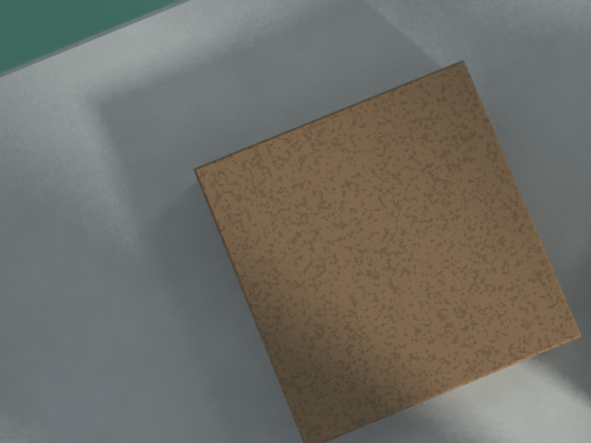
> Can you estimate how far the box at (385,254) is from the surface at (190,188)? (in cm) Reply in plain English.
Best guess: 6.9 centimeters.
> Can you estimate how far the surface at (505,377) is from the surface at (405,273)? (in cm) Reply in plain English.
Best guess: 5.3 centimeters.
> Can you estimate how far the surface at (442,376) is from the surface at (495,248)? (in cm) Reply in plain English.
Best guess: 4.2 centimeters.
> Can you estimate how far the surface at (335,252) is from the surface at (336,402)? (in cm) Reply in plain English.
Best guess: 4.4 centimeters.
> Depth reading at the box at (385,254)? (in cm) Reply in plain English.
That's 26.9 centimeters.
